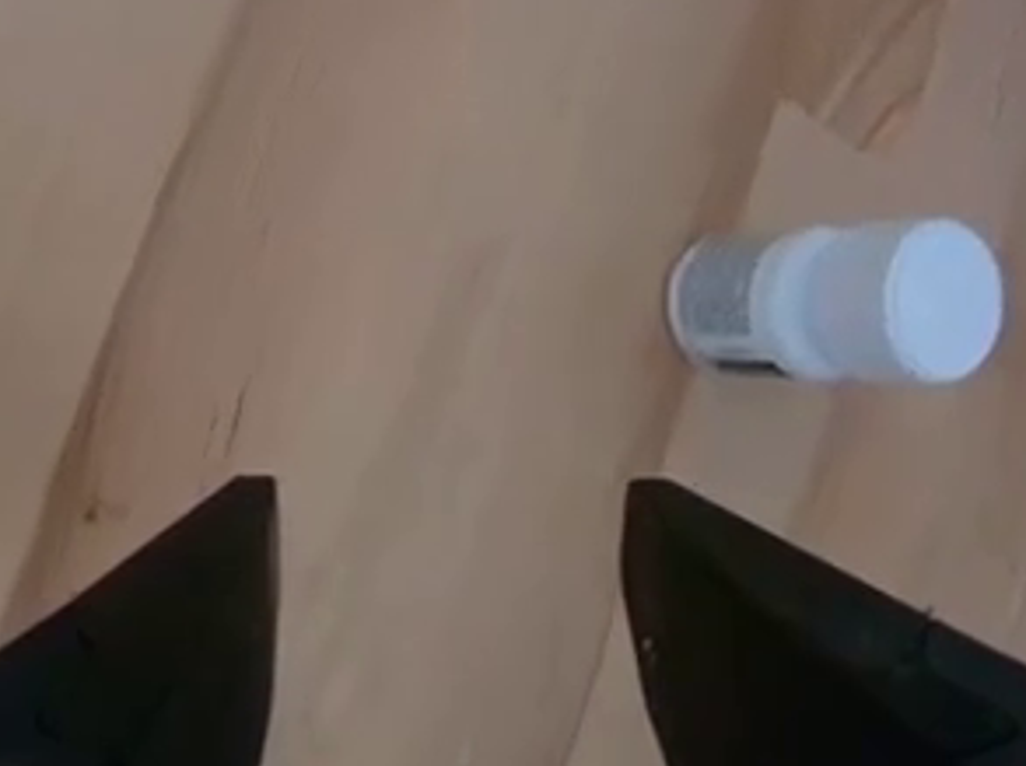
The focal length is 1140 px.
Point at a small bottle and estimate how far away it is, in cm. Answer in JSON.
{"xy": [866, 299], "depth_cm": 22.7}
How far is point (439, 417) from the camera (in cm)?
25.8
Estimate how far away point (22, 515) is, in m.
0.223
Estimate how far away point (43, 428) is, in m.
0.224
